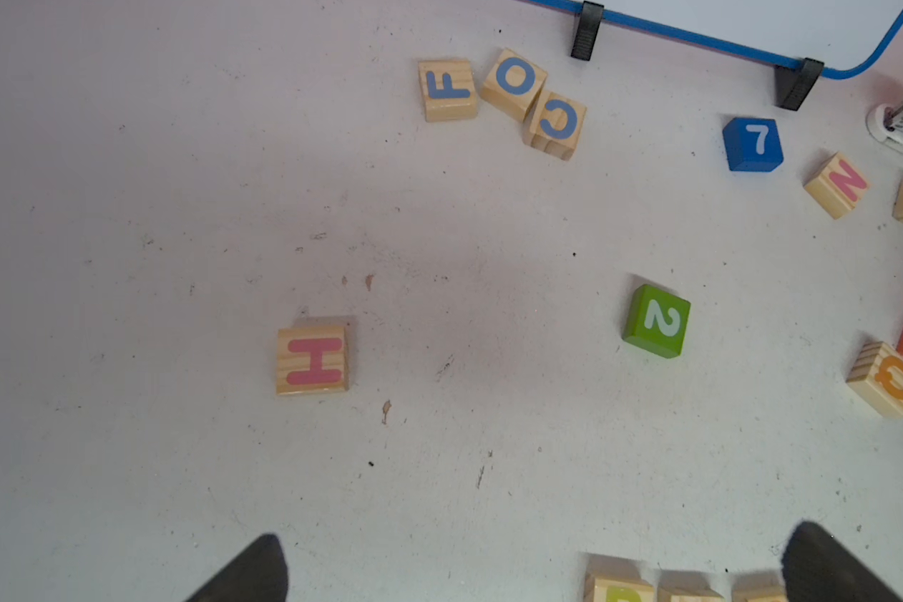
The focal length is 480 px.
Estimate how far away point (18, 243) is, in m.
0.229
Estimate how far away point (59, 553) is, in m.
0.202
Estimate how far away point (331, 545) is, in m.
0.221
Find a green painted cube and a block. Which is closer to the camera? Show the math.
Green painted cube: at (655, 326), depth ~ 26.1 cm
Block: at (311, 350), depth ~ 22.7 cm
Compare the depths: 22.7 < 26.1
Answer: block
